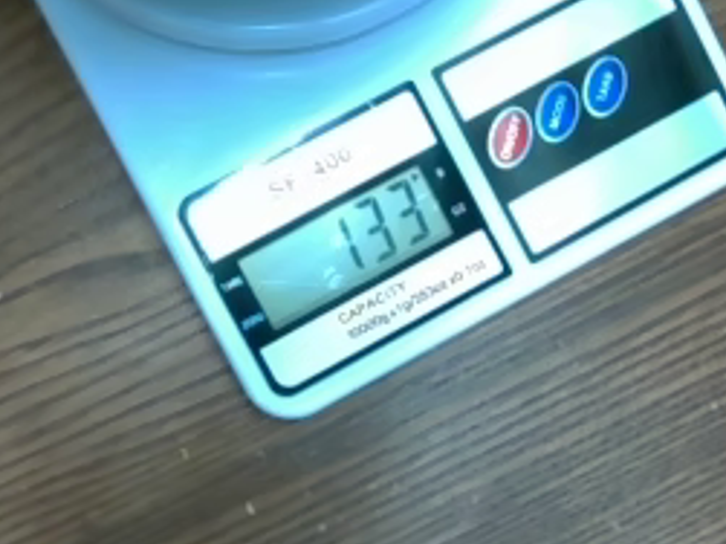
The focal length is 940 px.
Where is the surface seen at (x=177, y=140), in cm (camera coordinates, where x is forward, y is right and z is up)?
(23.4, -4.6, 3.2)

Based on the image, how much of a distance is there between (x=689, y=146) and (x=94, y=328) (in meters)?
0.164

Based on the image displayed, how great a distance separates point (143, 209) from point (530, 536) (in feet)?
0.445

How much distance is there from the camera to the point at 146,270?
9.90 inches

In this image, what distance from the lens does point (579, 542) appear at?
249mm

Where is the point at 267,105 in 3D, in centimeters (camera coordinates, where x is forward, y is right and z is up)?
(23.6, -2.4, 4.1)

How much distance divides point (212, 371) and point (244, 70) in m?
0.078

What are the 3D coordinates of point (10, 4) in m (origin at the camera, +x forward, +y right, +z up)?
(0.258, -0.096, 0.073)

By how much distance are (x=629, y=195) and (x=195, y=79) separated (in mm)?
115

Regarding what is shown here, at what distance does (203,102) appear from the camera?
0.771 ft

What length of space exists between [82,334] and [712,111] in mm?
176

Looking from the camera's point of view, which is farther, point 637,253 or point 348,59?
point 637,253

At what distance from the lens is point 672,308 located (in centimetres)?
25.8

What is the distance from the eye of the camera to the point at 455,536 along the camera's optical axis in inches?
9.75

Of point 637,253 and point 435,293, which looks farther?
point 637,253

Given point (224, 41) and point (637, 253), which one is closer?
point (224, 41)

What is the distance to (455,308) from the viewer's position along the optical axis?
0.785 ft

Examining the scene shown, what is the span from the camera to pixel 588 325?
25.6 cm

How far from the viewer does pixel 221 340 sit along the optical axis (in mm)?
233

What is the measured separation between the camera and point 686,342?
257mm

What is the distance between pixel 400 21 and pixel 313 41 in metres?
0.024
